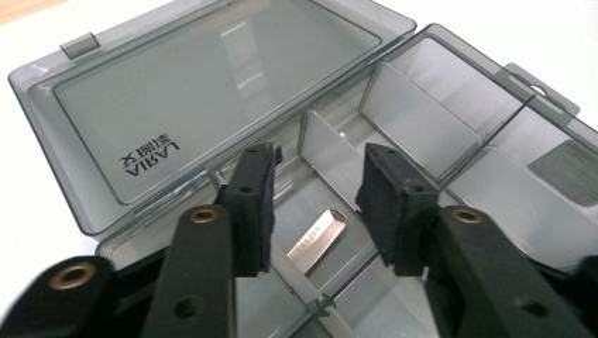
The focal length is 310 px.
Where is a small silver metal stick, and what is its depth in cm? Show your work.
Location: (318, 237)
Edge pixels: (307, 230), (327, 247)
Span in pixels = √((327 - 307)² + (247 - 230)²) = 26 px
Actual span ≈ 1.3 cm
Depth = focal length · actual span / span in pixels = 310 · 1.3 / 26 = 15.5 cm
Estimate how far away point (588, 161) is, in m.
0.15
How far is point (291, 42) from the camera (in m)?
0.21
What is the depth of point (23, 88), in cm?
16.9
